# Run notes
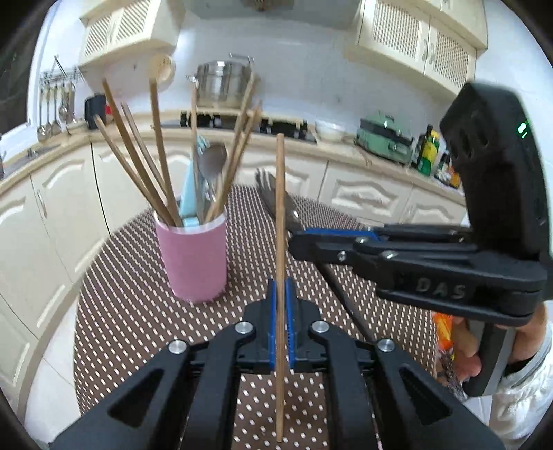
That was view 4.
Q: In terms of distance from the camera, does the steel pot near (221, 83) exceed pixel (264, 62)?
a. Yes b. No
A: b
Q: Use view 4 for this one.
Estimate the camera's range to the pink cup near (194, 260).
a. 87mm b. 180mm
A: b
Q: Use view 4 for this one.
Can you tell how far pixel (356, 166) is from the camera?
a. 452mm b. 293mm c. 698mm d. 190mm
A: c
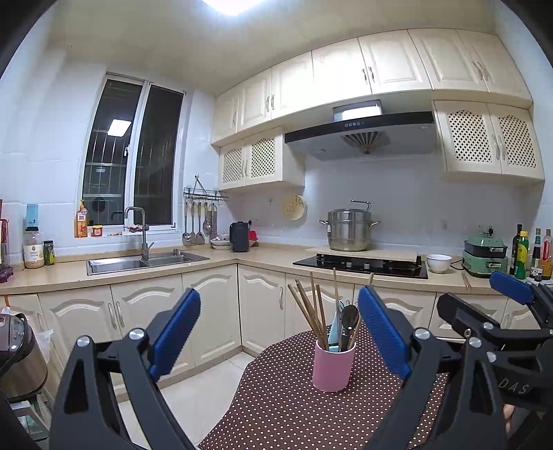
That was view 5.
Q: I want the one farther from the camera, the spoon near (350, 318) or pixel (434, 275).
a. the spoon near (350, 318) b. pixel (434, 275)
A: b
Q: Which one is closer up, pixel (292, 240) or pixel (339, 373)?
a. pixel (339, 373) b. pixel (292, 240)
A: a
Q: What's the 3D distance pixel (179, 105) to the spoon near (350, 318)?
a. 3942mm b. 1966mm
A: b
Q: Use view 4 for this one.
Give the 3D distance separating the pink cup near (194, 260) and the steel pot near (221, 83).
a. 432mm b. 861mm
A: b
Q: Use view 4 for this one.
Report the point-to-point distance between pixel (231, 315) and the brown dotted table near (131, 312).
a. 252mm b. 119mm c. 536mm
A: b
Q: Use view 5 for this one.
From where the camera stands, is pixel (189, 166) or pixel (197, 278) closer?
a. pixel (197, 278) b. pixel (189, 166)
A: a
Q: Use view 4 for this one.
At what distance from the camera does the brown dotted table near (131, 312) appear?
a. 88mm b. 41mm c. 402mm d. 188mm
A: d
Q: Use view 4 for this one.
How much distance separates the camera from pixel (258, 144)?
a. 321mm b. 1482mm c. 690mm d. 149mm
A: c
